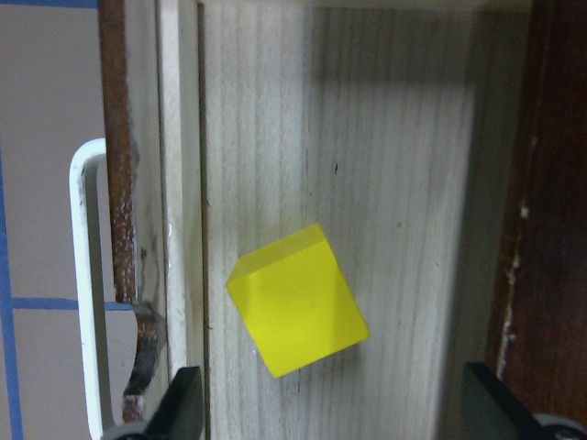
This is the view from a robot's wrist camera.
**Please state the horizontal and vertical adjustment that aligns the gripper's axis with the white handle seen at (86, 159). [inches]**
Shift 4.2in left and 3.2in up.

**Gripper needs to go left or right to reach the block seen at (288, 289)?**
Should be left.

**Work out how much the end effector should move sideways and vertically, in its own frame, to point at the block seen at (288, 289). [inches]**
Move 0.6in left and 1.0in up.

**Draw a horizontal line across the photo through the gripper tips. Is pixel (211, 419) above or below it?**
Pixel (211, 419) appears below the gripper tips in the photo.

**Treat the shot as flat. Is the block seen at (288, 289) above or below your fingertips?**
The block seen at (288, 289) appears above the fingertips in the shot.

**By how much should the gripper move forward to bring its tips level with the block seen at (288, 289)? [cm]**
About 2.9cm along the axis.

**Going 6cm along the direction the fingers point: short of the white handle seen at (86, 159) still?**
no

